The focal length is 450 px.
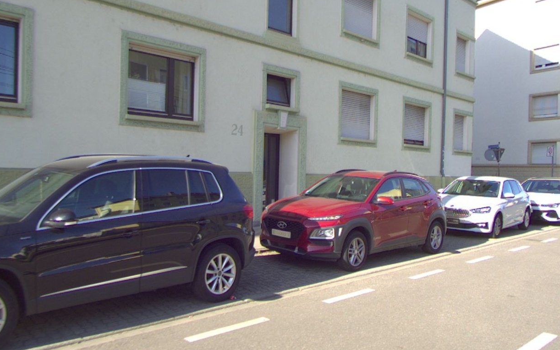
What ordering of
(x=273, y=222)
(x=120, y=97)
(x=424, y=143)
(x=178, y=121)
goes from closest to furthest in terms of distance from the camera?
(x=273, y=222)
(x=120, y=97)
(x=178, y=121)
(x=424, y=143)

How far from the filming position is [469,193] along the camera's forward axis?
12.0 metres

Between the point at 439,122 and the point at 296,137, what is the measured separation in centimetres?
797

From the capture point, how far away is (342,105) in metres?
13.9

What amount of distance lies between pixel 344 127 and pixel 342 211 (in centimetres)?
733

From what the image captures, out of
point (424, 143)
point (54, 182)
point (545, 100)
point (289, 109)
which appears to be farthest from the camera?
point (545, 100)

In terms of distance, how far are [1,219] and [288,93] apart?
9.49 metres

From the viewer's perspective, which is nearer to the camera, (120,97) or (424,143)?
(120,97)

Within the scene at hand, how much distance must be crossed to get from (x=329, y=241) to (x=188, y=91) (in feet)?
17.5

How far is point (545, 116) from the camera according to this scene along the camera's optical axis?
31.9 m

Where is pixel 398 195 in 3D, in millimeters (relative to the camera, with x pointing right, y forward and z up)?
(2147, 8544, -367)

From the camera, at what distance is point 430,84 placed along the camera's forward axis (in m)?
17.4

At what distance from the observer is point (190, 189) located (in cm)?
533

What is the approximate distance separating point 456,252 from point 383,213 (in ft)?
7.87

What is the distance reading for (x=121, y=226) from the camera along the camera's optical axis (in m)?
4.36

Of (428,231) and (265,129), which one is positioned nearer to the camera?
(428,231)

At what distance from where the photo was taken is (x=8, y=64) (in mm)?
7787

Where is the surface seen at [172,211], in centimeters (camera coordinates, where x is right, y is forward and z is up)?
(-117, 485, -39)

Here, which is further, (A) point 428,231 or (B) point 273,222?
(A) point 428,231

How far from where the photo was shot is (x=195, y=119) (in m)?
9.97

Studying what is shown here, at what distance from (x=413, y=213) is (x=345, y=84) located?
20.8ft

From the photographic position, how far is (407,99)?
16.6 metres

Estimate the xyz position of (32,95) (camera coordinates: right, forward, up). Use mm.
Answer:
(-4332, 7594, 1329)
